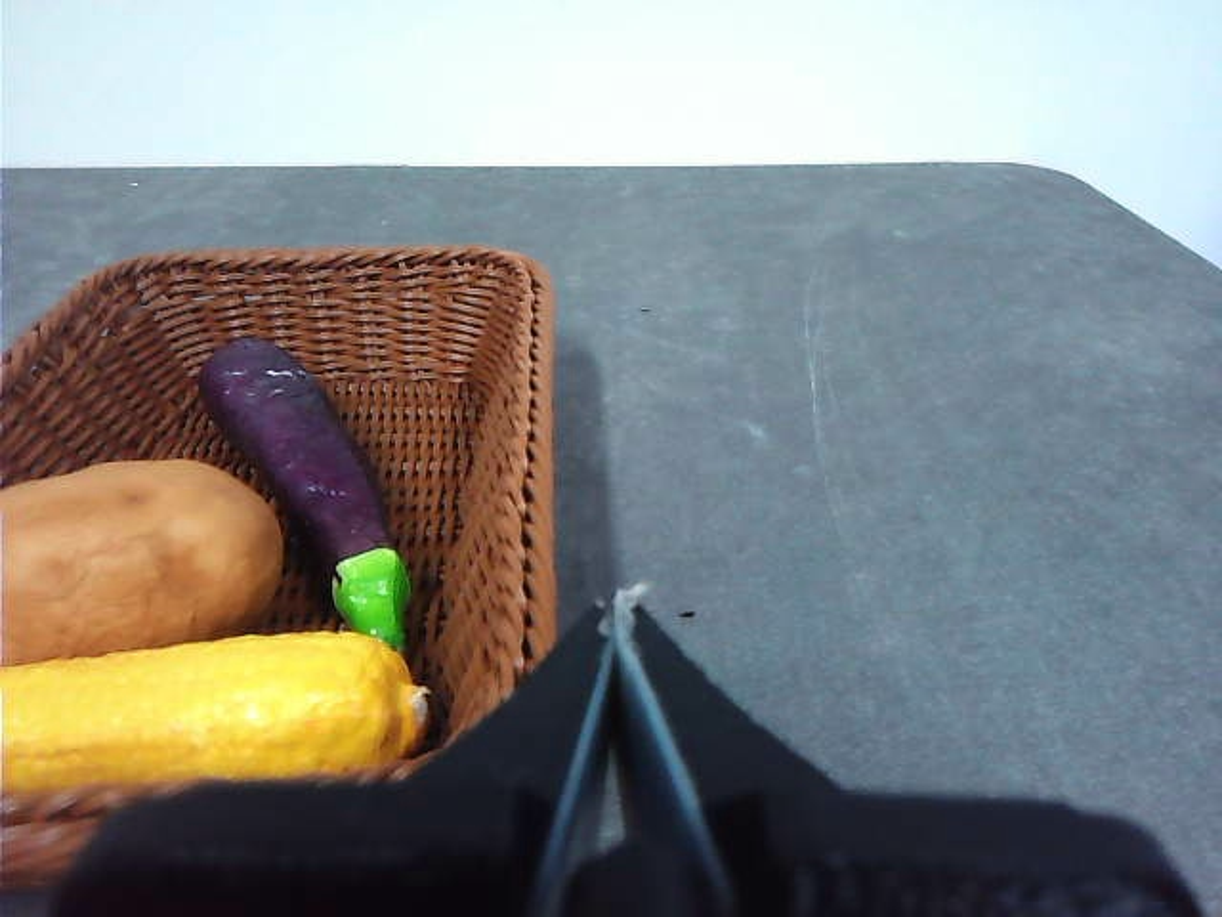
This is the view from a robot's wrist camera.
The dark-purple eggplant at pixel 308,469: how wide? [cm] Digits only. 3.1
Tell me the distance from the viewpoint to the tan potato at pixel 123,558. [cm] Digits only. 22.0
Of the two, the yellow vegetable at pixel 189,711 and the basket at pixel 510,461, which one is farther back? basket
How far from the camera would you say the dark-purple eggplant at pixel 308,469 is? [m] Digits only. 0.281
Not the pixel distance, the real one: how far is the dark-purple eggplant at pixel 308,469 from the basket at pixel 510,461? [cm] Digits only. 7.4
